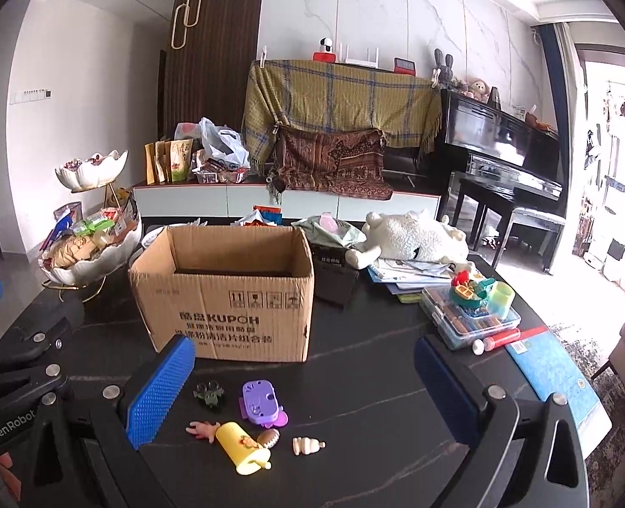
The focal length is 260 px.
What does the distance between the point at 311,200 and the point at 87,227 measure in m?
1.214

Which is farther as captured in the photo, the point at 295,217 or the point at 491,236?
the point at 491,236

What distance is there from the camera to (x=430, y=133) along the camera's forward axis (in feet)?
4.842

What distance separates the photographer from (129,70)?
2041mm

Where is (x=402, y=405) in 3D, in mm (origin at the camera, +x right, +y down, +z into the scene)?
(125, 206, 300)

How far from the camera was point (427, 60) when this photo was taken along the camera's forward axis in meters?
1.413

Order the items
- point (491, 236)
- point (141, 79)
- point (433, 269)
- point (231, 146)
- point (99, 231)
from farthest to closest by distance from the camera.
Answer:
point (141, 79) > point (491, 236) > point (231, 146) > point (433, 269) > point (99, 231)

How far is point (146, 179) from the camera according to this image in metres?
1.411

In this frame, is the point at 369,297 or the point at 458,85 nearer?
the point at 369,297

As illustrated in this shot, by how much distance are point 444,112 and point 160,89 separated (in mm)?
3777

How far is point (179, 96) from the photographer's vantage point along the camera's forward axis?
4.793 feet

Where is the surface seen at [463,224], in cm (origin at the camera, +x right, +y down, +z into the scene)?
(135.8, -26.4, 206.2)

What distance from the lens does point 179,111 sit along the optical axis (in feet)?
4.962

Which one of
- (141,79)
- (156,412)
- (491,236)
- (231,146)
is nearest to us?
(156,412)

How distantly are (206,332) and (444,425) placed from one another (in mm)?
348

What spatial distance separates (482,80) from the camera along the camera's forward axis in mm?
1442

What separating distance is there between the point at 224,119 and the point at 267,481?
1894mm

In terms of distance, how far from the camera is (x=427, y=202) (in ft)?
4.983

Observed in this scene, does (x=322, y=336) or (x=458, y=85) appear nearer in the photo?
(x=322, y=336)

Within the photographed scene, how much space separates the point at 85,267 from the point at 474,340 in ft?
2.341

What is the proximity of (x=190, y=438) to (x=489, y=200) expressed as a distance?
6.836 feet

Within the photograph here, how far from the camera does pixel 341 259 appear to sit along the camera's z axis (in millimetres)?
583

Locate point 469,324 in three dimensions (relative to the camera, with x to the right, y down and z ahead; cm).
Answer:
(27.7, 12.3, 39.0)
